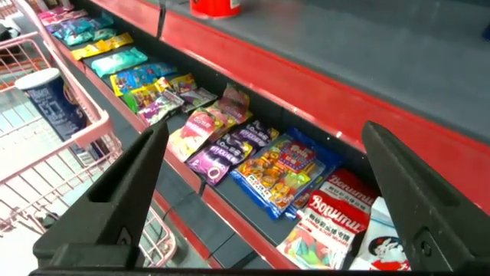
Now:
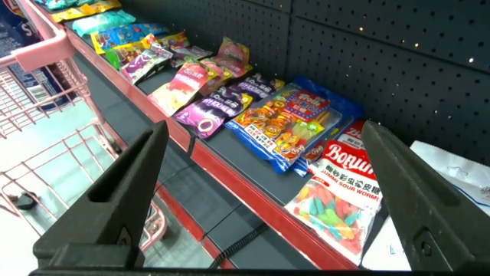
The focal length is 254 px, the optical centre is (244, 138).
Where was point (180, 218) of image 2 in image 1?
[188, 237]
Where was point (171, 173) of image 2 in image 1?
[180, 197]
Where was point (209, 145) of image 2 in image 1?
[217, 190]
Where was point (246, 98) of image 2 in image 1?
[246, 147]
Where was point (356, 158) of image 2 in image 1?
[333, 208]
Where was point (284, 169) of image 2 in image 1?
[277, 216]
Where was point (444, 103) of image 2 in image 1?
hidden
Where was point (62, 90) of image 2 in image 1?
[103, 155]
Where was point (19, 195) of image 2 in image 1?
[44, 216]
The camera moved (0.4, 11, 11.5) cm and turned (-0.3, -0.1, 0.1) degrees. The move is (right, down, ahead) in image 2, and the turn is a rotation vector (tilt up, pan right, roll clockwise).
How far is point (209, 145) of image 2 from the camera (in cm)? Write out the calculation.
In image 1: (217, 190)
Lens distortion: small
With the camera's turn undone = (217, 190) rotated by (0.3, 0.1, -0.1) degrees = (218, 189)
Parallax in y = 189 - 145 = 44 px
Pixels from centre = 189 - 138 = 51 px
Depth = (focal length × move down - pixels from centre × move ahead) / parallax = (254 × 11 - 51 × 11.5) / 44 = (2794 - 586.5) / 44 = 2207.5 / 44 = 50.2 cm
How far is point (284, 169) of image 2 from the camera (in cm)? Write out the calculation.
In image 1: (277, 216)
Lens distortion: small
With the camera's turn undone = (277, 216) rotated by (0.3, 0.1, -0.1) degrees = (278, 215)
Parallax in y = 215 - 169 = 46 px
Pixels from centre = 215 - 138 = 77 px
Depth = (focal length × move down - pixels from centre × move ahead) / parallax = (254 × 11 - 77 × 11.5) / 46 = (2794 - 885.5) / 46 = 1908.5 / 46 = 41.5 cm
